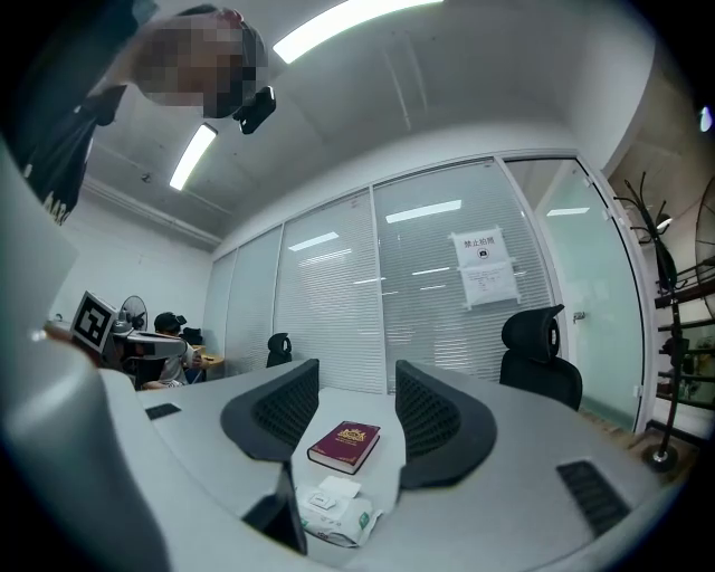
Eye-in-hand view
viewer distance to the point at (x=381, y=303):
3.6 feet
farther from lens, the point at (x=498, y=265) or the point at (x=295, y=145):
The point at (x=295, y=145)
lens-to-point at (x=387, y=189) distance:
4.3 feet
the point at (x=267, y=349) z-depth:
4.8 feet
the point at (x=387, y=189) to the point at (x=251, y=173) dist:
8.4 feet
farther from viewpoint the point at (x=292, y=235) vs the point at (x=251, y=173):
The point at (x=251, y=173)
